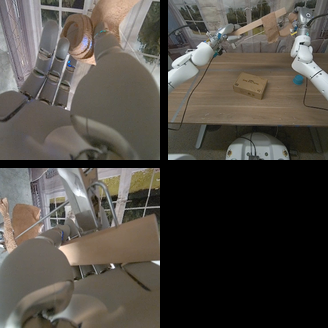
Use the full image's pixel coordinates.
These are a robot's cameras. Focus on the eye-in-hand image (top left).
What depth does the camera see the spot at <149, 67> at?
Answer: 35.4 cm
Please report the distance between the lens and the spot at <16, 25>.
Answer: 41.5 cm
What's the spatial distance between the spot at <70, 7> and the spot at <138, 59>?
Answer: 28.6 cm
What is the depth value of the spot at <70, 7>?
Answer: 36.2 cm
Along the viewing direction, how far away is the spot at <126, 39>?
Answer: 35.9 cm
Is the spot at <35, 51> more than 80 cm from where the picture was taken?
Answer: No
